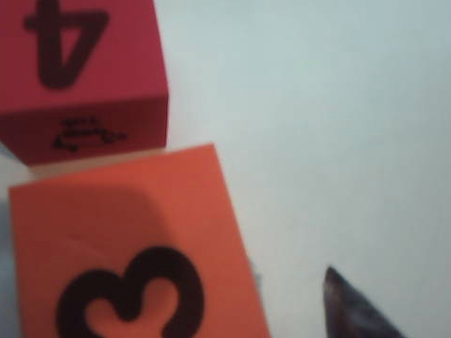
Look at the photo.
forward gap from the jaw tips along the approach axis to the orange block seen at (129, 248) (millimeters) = 5
